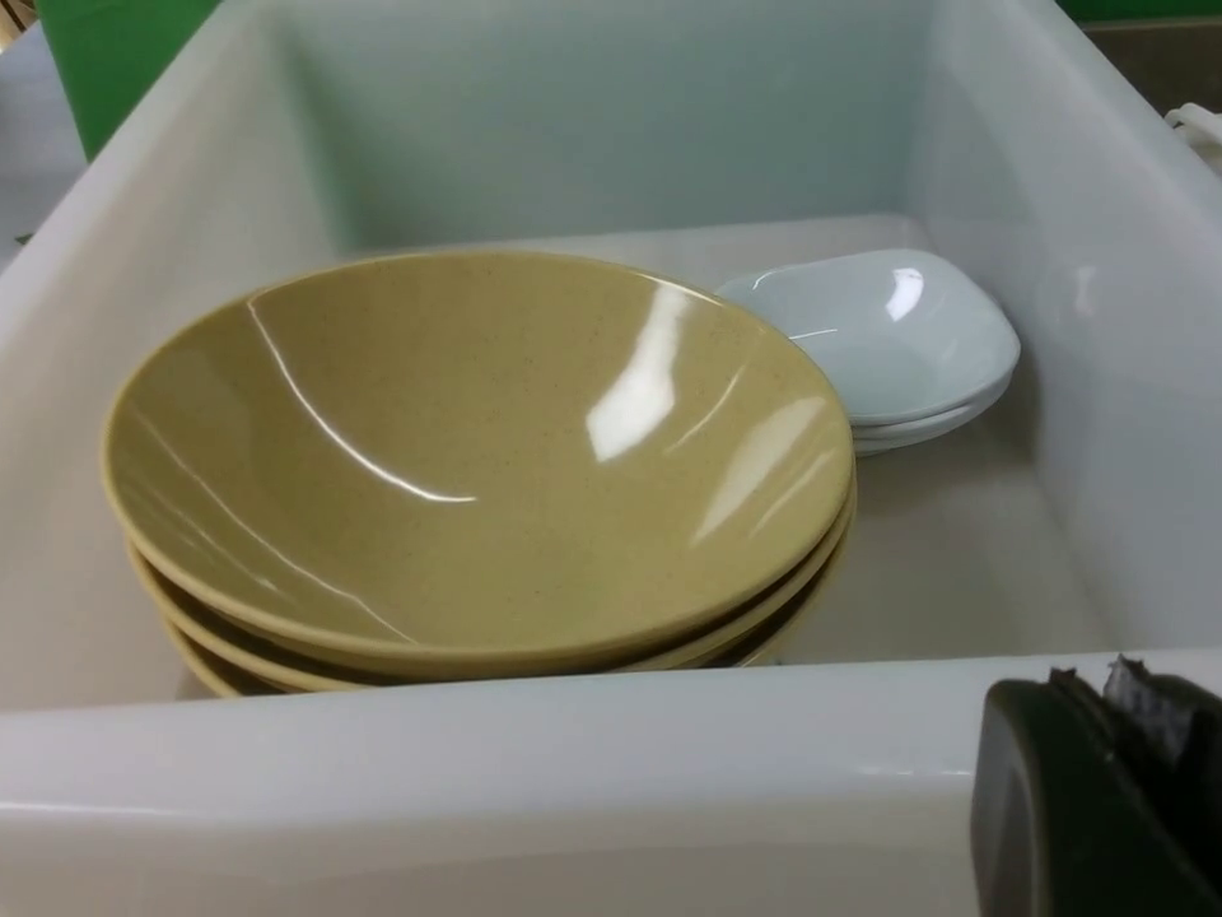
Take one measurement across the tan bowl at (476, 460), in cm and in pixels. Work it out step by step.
Actual span ~ 21.2 cm
Edges: (103, 464), (850, 464)
Span in the image = 850 - 103 = 747 px
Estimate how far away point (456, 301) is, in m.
0.442
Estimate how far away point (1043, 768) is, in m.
0.096
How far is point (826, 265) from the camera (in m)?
0.552
